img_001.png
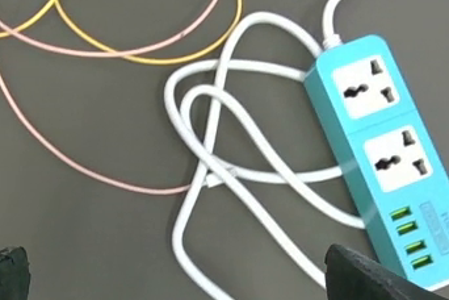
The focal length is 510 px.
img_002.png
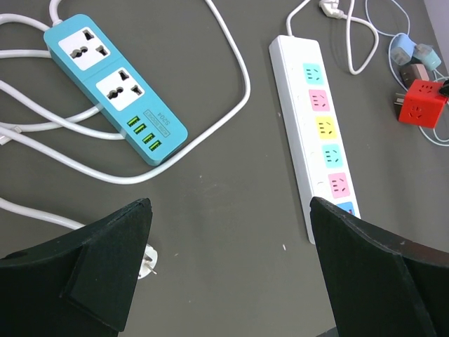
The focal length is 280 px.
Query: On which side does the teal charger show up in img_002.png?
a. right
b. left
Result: b
